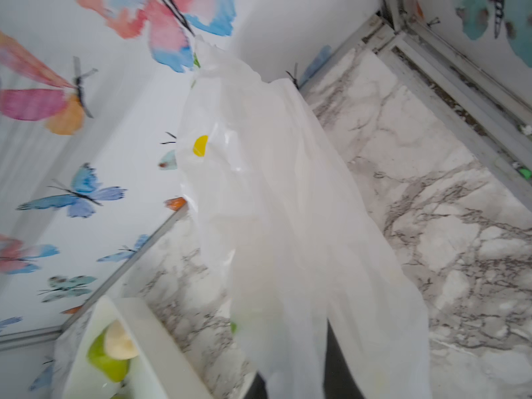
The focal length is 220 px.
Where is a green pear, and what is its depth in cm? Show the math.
Location: (113, 367)
Endpoints: (93, 341), (126, 374)
Apparent span = √((126 - 93)² + (374 - 341)²) = 47 px
True span ≈ 8.5 cm
Distance from the camera = focal length × true span / apparent span = 220 × 8.5 / 47 = 39.8 cm
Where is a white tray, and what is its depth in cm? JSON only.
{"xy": [162, 376], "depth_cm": 30.6}
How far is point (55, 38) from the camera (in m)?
0.233
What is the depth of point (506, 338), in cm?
19.0
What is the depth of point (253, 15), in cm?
28.6
